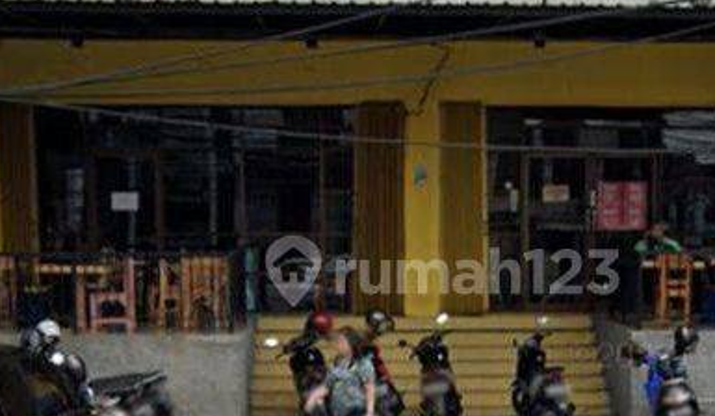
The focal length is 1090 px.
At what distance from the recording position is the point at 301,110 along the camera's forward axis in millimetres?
15303

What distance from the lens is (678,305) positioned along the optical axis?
504 inches

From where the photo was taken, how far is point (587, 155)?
15.3 m

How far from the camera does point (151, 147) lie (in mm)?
15483

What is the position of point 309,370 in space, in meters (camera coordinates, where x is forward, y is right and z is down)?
(12.45, -0.55, 1.86)

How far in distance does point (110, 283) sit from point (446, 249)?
181 inches

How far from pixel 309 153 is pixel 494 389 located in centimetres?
440

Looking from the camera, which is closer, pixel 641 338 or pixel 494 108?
pixel 641 338

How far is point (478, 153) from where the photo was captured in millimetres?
15055

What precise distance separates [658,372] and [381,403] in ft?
9.87

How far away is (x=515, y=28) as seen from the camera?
11.9m

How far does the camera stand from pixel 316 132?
1539cm

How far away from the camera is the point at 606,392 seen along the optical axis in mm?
13214

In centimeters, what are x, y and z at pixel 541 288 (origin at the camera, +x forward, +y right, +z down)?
(1530, 261, 115)

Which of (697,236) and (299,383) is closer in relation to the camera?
(299,383)

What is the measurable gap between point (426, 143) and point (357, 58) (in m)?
1.74

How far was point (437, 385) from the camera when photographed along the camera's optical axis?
11.9 m

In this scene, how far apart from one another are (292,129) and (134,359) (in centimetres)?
439

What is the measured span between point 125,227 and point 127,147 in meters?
1.11

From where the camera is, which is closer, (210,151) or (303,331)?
(303,331)

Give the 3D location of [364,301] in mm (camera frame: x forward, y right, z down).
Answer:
(14964, 105, 1291)
